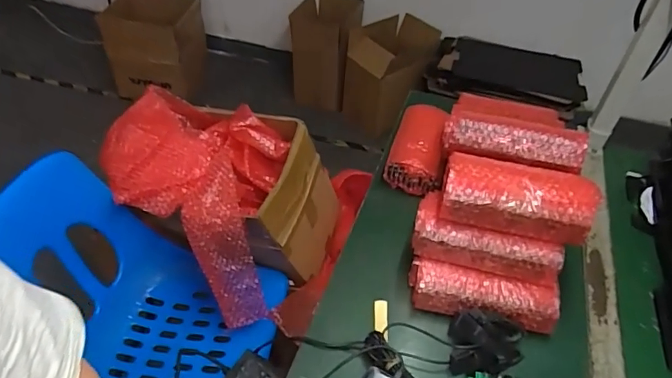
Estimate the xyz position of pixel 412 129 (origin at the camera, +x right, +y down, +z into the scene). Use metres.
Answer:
(0.151, -0.118, 0.925)

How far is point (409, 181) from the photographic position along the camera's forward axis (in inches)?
35.13

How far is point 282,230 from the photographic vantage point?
38.91 inches

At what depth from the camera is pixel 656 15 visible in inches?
33.20

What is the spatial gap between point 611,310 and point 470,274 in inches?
10.01

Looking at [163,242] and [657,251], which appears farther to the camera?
[163,242]

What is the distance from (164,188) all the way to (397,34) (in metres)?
1.54

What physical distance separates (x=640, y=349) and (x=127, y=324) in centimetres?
97.1

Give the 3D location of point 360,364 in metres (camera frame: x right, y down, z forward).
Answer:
(0.034, 0.239, 0.638)

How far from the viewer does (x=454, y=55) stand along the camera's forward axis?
208.6 centimetres

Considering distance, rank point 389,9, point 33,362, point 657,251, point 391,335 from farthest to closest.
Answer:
point 389,9
point 657,251
point 391,335
point 33,362

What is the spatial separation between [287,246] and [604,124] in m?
0.72

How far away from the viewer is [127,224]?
1.05 m

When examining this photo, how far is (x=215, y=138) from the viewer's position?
1.06 metres

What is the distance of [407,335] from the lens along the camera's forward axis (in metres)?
0.66

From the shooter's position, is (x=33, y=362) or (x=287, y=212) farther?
(x=287, y=212)

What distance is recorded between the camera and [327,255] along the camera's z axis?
122.5 centimetres

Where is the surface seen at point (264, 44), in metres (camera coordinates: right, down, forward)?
(-0.415, -0.845, 2.735)

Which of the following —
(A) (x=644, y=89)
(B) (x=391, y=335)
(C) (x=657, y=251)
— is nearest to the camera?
(B) (x=391, y=335)

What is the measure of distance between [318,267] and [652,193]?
73.6 centimetres

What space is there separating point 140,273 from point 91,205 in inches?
8.13

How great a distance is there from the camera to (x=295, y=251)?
1094 mm

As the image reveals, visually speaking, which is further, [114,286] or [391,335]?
[114,286]
